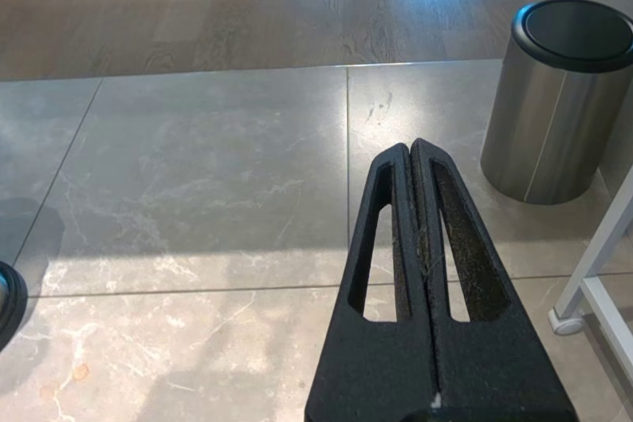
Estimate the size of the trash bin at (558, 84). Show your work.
Actual span ≈ 35.5 cm
Edges: (514, 198), (591, 2)
Apparent span = √((591 − 514)² + (198 − 2)²) = 211 px
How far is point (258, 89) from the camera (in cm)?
114.6
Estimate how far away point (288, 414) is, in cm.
70.7
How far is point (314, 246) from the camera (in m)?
0.882
